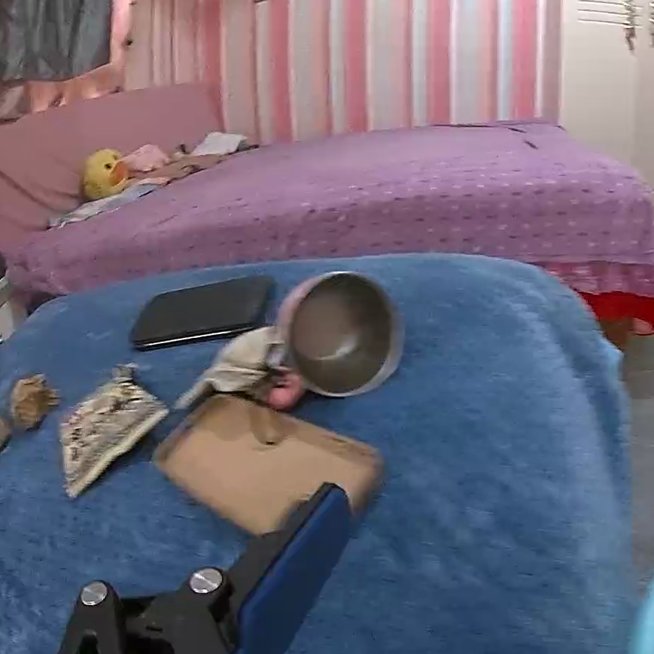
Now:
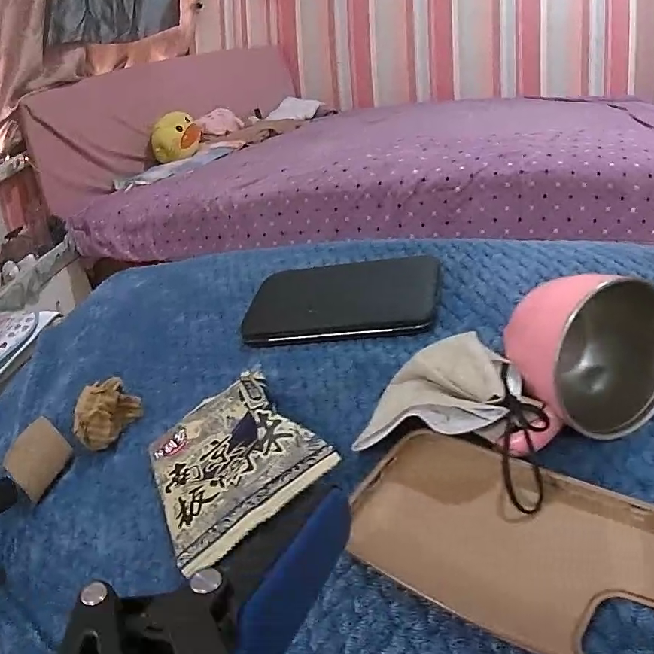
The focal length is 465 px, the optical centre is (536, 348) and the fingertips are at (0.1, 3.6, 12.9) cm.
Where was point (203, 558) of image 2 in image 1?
[81, 480]
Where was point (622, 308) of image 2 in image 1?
[345, 297]
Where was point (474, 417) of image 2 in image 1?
[242, 379]
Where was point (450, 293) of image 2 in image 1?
[274, 303]
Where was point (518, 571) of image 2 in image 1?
[255, 481]
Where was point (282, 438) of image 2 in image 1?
[135, 400]
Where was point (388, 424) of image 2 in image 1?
[196, 389]
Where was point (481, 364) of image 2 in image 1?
[256, 346]
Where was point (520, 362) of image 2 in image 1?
[283, 342]
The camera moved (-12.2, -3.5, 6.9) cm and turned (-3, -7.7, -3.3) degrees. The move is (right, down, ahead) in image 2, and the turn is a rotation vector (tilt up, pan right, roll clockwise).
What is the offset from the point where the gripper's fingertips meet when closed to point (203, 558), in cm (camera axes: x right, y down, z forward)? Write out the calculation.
Match in image 1: (81, 480)
Lens distortion: large, but it has little effect on this depth
Without the rotation = (81, 480) rotated by (3, 7.7, 3.3) degrees = (189, 420)
Disparity in y = 420 − 558 = -138 px
Pixels from centre = 420 − 348 = 72 px
Depth = (focal length × move down − pixels from centre × move ahead) ÷ disparity = (465 × (-3.5) − 72 × 6.9) ÷ (-138) = (-1627.5 − 496.8) ÷ (-138) = -2124.3 ÷ (-138) = 15.4 cm
Right of the camera ≈ -15.1 cm
Down from the camera ≈ 9.5 cm
Offset = (right, down, depth) − fingertips = (-15.1, 9.5, 15.4) − (0.1, 3.6, 12.9) = (-15.2, 5.9, 2.5) cm
Is that point where the fingertips would close? no
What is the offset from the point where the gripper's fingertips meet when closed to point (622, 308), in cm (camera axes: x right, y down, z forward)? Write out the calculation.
Match in image 1: (345, 297)
Lens distortion: small
Without the rotation = (345, 297) rotated by (3, 7.7, 3.3) degrees = (417, 266)
Disparity in x = 417 − 622 = -205 px
Pixels from centre = 417 − 536 = -119 px
Depth = (focal length × move right − pixels from centre × move ahead) ÷ disparity = (465 × (-12.2) − (-119) × 6.9) ÷ (-205) = (-5673 − (-821.1)) ÷ (-205) = -4851.9 ÷ (-205) = 23.7 cm
Right of the camera = (x − centre x) × depth ÷ focal length = (622 − 536) × 23.7 ÷ 465 = 4.4 cm
Down from the camera = (y − centre y) × depth ÷ focal length = (308 − 348) × 23.7 ÷ 465 = -2.0 cm
Offset = (right, down, depth) − fingertips = (4.4, -2.0, 23.7) − (0.1, 3.6, 12.9) = (4.3, -5.6, 10.8) cm
Is that point where the fingertips would close? no
